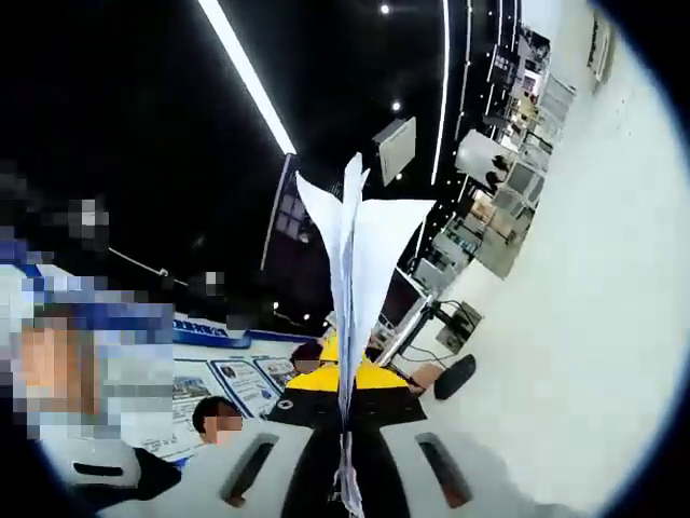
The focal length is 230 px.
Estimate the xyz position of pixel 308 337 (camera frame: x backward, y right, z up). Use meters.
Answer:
(-4.988, -0.841, -1.725)

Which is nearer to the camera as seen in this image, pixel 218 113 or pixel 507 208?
pixel 218 113

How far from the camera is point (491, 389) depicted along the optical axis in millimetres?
215

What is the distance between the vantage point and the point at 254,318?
11.913ft

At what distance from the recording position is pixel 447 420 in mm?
247

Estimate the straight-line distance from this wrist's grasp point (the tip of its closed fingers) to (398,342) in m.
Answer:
0.47

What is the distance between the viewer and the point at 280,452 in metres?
0.04

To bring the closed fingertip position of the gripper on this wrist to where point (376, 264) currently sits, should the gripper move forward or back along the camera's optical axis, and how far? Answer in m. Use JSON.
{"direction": "back", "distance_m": 0.025}

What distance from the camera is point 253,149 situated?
1.98 meters

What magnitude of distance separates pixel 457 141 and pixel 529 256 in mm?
6268

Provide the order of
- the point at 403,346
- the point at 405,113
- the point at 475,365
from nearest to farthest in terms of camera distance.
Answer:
the point at 475,365 < the point at 403,346 < the point at 405,113

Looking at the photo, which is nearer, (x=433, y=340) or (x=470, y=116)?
(x=433, y=340)

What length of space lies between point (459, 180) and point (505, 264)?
3693 mm

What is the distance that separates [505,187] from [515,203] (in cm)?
32.3

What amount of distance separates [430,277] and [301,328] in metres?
3.02

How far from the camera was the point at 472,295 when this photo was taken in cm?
169.8

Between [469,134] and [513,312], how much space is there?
273.94 inches

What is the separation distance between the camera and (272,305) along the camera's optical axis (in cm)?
390.7

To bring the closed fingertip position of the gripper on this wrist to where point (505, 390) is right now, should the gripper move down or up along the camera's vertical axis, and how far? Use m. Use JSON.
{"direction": "down", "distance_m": 0.093}

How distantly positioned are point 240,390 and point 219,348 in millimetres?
584

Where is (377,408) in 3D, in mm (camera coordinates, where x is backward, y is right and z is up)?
(-72, 12, -55)

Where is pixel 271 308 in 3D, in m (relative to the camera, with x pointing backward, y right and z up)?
(-3.921, -1.351, -0.832)

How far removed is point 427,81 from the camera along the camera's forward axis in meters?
2.76

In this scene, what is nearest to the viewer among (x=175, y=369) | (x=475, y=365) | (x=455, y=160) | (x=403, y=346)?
(x=475, y=365)

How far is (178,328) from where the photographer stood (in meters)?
1.68

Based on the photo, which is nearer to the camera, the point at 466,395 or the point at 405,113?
the point at 466,395

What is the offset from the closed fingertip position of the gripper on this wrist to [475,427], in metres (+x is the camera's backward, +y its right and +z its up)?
(-0.045, 0.137, -0.132)
